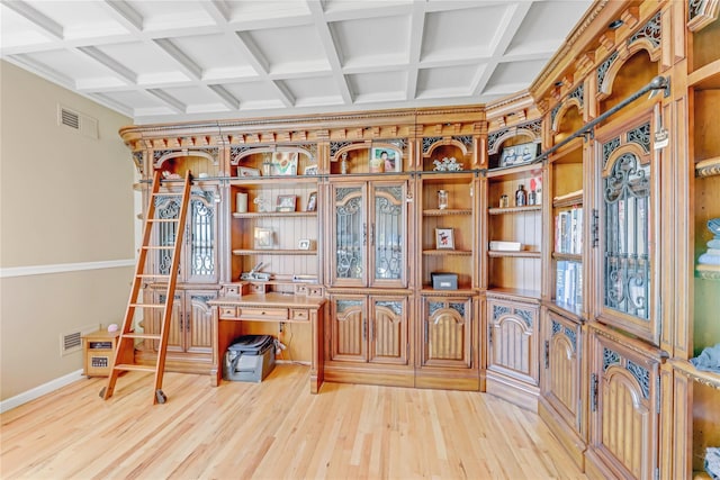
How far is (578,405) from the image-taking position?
198 cm

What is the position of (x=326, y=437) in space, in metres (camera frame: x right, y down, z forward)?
(-0.24, 1.44, 2.24)

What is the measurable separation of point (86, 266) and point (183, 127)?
1764mm

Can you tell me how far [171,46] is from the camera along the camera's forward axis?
2455 millimetres

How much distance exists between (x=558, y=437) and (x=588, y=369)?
694mm

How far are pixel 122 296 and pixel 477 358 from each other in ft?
13.1

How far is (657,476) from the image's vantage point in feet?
4.49

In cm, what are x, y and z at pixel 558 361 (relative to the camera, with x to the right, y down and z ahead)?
(148, 90, 229)

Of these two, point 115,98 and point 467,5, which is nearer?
point 467,5

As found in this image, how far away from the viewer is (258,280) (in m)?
3.48

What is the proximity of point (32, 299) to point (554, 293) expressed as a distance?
4481 millimetres

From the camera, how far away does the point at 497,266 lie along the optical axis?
10.4ft

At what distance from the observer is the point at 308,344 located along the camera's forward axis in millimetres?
3541

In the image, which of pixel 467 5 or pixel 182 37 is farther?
pixel 182 37

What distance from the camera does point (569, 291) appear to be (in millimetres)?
2281

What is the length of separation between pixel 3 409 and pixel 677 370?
4.52 metres

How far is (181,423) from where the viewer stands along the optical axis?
7.95 feet

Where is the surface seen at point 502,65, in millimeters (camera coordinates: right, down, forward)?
(1263, -1548, 2730)

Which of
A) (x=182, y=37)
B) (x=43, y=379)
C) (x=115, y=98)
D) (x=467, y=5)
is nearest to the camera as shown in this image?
(x=467, y=5)

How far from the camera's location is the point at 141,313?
12.3ft

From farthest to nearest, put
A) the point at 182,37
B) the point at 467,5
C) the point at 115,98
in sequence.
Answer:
the point at 115,98
the point at 182,37
the point at 467,5

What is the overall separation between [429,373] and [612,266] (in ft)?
6.15

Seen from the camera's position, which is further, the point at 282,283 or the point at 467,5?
the point at 282,283
